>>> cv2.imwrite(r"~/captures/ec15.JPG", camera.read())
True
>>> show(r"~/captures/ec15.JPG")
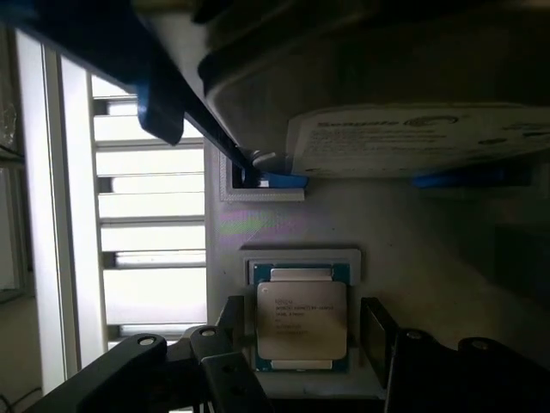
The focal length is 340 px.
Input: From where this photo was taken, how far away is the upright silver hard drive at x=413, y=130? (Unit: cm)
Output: 6.0 cm
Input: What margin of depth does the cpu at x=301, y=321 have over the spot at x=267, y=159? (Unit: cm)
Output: 6.3 cm
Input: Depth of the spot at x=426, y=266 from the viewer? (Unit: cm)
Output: 16.7 cm
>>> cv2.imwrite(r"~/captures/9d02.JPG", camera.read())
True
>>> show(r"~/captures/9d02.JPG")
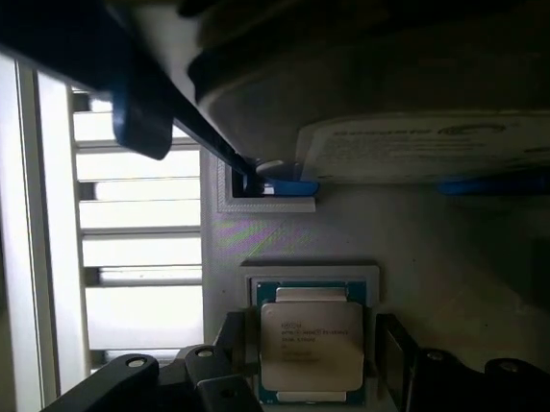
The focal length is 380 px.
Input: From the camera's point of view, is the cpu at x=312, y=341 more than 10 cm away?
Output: yes
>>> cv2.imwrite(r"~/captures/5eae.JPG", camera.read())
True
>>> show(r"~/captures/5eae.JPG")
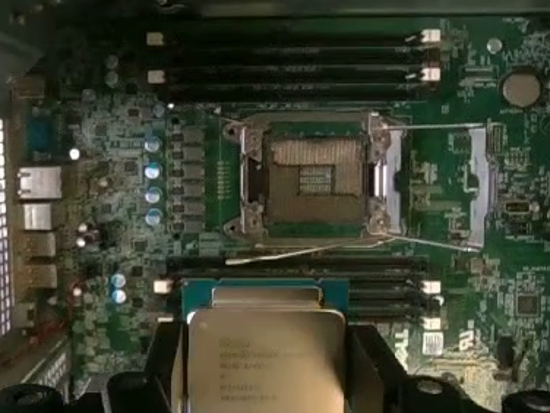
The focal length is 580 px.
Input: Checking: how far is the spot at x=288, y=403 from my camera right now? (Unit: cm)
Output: 14.4 cm
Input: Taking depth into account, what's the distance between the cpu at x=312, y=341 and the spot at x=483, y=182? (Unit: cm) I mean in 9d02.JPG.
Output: 9.0 cm
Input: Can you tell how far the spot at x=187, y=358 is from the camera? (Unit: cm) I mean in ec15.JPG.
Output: 9.8 cm
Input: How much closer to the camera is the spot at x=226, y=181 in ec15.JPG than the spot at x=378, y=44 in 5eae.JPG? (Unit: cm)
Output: 20.0 cm
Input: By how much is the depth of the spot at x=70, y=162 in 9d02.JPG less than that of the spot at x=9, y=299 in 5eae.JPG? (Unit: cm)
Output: 11.7 cm
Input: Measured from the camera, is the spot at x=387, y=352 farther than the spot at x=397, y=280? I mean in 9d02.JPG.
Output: no
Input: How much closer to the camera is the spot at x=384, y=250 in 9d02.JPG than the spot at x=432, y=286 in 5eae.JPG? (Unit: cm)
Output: 17.8 cm
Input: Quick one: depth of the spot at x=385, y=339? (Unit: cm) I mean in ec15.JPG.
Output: 11.3 cm
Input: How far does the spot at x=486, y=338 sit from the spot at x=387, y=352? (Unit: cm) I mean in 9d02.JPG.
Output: 6.3 cm
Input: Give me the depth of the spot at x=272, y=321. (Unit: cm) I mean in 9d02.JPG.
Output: 15.2 cm
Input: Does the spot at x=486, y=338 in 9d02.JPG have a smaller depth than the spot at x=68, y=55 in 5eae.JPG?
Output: yes
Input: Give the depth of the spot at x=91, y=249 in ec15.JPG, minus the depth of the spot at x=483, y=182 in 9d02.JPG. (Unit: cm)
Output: 3.8 cm
